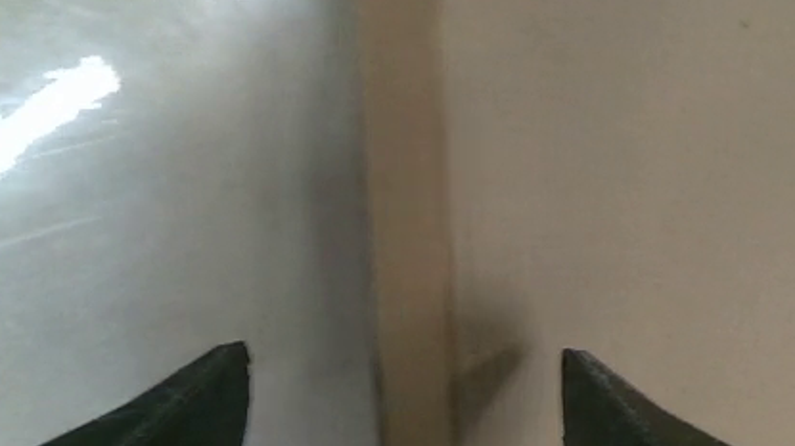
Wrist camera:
how far the box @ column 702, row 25 from gripper fingers
In inches, please. Number only.
4.0
